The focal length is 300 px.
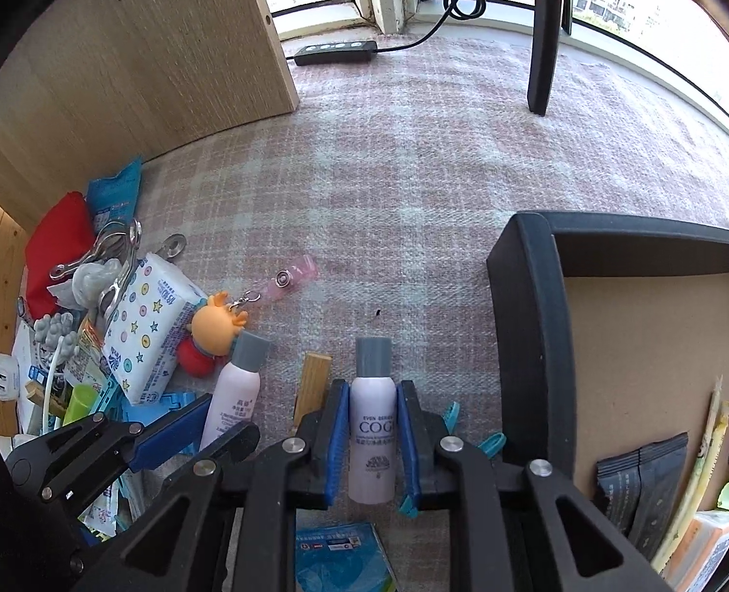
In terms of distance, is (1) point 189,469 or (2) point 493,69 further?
(2) point 493,69

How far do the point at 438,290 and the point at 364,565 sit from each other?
0.142m

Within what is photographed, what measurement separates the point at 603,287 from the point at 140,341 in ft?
0.785

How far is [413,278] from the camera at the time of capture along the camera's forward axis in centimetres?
13.4

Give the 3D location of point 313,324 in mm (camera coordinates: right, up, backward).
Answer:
(-24, -13, -138)

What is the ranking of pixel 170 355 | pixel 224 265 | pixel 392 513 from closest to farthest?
1. pixel 392 513
2. pixel 170 355
3. pixel 224 265

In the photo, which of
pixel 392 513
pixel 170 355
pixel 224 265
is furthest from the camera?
pixel 224 265

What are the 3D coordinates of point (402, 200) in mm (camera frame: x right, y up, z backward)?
(19, 49, -145)

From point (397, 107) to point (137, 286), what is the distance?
188 mm

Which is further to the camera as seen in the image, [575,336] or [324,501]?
[575,336]

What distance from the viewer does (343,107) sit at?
16.9 cm

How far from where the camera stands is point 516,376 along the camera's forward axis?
9.9 cm

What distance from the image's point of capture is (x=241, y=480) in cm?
6.4

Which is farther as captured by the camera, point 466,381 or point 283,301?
point 283,301

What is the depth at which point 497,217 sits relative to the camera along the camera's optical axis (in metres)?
0.135

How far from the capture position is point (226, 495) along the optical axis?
2.36 inches

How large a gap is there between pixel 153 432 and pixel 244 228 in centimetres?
11.8

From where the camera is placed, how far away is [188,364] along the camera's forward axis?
0.130 metres

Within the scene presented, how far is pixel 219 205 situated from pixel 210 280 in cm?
4.9

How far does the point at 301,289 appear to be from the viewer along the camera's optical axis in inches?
5.61

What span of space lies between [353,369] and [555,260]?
9.4cm

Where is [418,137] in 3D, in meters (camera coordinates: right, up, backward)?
(0.030, 0.092, -0.153)

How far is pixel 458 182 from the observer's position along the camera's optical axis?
0.470ft
